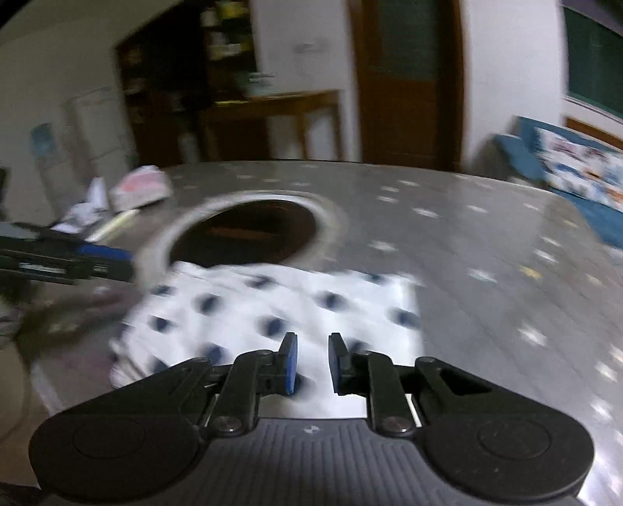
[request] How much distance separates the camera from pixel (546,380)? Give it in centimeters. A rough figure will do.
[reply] Approximately 17cm.
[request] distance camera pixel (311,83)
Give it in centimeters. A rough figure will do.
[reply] Approximately 198cm.
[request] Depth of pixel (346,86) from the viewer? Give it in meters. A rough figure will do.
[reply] Approximately 1.90m.
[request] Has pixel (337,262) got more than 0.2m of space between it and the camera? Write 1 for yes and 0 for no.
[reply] 1
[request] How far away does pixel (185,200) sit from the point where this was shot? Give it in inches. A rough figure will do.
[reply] Approximately 22in.
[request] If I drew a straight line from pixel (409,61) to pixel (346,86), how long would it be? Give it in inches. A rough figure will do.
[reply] Approximately 23in.
